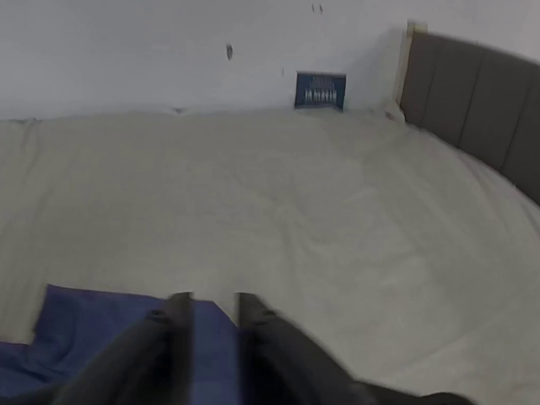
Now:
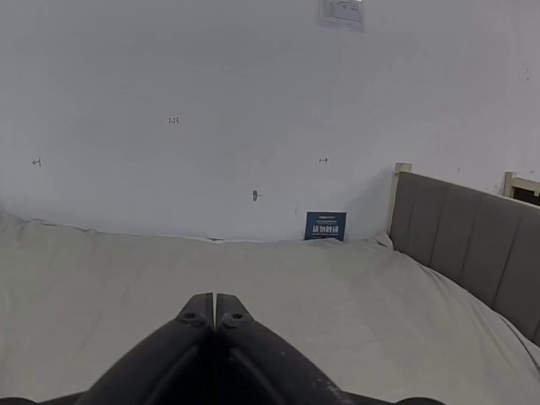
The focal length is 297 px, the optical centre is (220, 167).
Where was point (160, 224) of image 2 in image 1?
[112, 99]
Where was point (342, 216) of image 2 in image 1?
[340, 80]
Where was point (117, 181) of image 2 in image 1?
[55, 53]
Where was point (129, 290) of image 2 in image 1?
[55, 189]
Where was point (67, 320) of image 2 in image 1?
out of view
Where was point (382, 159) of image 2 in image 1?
[387, 15]
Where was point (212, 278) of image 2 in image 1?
[171, 159]
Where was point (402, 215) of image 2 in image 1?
[418, 83]
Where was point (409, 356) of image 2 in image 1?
[463, 283]
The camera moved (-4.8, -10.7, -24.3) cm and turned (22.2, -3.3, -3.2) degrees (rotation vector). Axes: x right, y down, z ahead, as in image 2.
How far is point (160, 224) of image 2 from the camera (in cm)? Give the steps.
Match in image 1: (112, 99)
Lens distortion: too large to triangulate
Depth by eye ≈ 119.8 cm
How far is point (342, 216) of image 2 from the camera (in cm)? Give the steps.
Match in image 1: (340, 80)
Lens distortion: too large to triangulate
Depth by eye ≈ 118.3 cm
